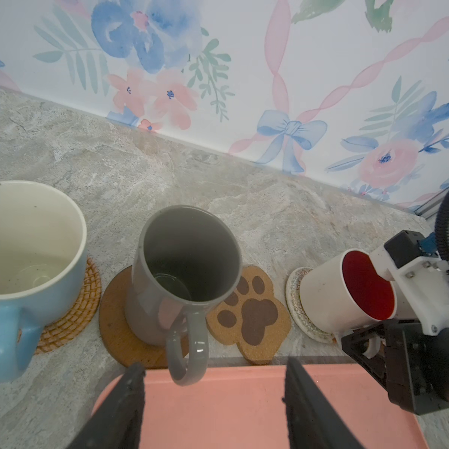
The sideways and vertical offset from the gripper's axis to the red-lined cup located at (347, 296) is 156 millimetres to the right and 101 millimetres down.
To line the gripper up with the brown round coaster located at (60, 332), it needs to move 136 millimetres to the left.
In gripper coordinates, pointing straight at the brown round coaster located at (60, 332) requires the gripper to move down.
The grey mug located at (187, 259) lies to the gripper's left.
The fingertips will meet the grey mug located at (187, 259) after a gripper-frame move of 21 millimetres to the left, 53 millimetres down and 158 millimetres forward.
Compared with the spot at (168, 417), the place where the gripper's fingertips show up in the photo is higher.
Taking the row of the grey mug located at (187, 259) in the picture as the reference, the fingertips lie below it.
